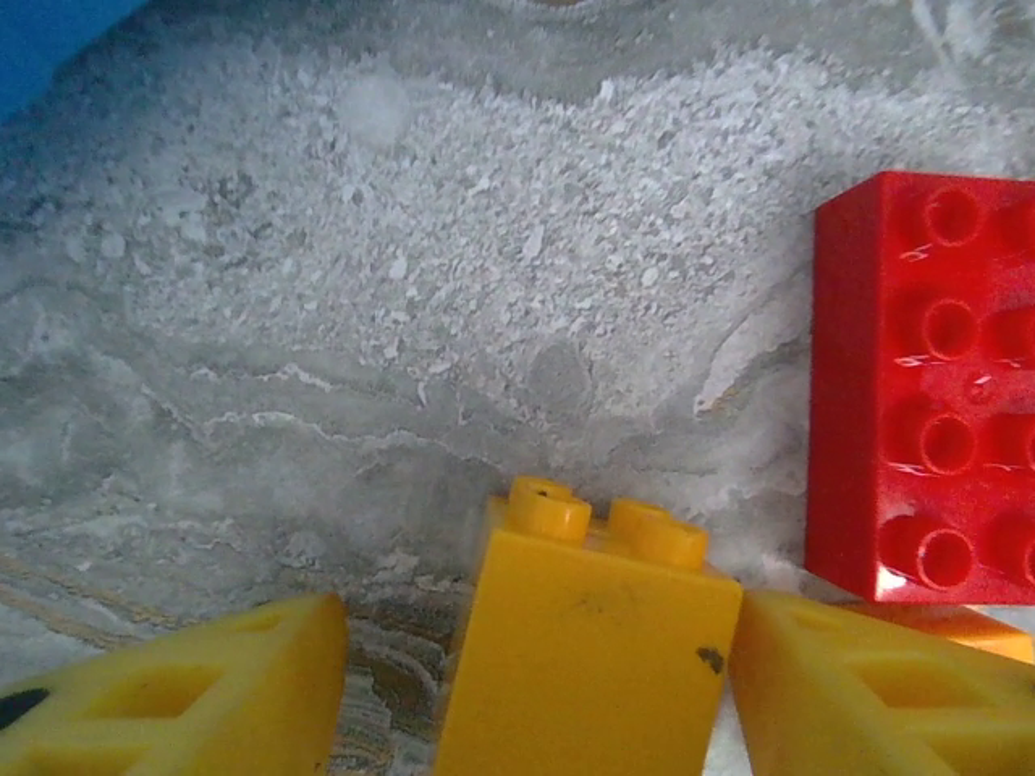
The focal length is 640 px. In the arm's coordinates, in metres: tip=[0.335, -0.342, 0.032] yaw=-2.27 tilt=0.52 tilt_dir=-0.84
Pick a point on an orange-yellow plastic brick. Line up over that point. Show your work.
Orange-yellow plastic brick: at (599, 634)
Spot straight below the gripper: (534, 627)
Error right in the picture: about 0.006 m
Error up in the picture: about 0.004 m
Picture right, in the arm's axes = (cos(yaw), sin(yaw)) = (cos(-2.27), sin(-2.27)) = (-0.644, -0.765)
Picture up, in the arm's axes = (-sin(yaw), cos(yaw)) = (0.765, -0.644)
Move = error right * picture right + error up * picture up = 0.006 * (-0.644, -0.765) + 0.004 * (0.765, -0.644) = (-0.001, -0.007) m
New position = tip + move = (0.335, -0.342) + (-0.001, -0.007) = (0.334, -0.349) m
Length of the move = sqrt((-0.001)^2 + (-0.007)^2) = 0.007 m
Already lined up (within 0.02 m)? 0.007 < 0.02, so yes
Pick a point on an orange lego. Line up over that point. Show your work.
Orange lego: at (958, 623)
Spot straight below the gripper: (534, 627)
Error right in the picture: about 0.065 m
Error up in the picture: about -0.001 m
Picture right, in the arm's axes = (cos(yaw), sin(yaw)) = (cos(-2.27), sin(-2.27)) = (-0.644, -0.765)
Picture up, in the arm's axes = (-sin(yaw), cos(yaw)) = (0.765, -0.644)
Move = error right * picture right + error up * picture up = 0.065 * (-0.644, -0.765) + (-0.001) * (0.765, -0.644) = (-0.043, -0.049) m
New position = tip + move = (0.335, -0.342) + (-0.043, -0.049) = (0.292, -0.391) m
Length of the move = sqrt((-0.043)^2 + (-0.049)^2) = 0.065 m
Already lined up (within 0.02 m)? 0.065 >= 0.02, so no
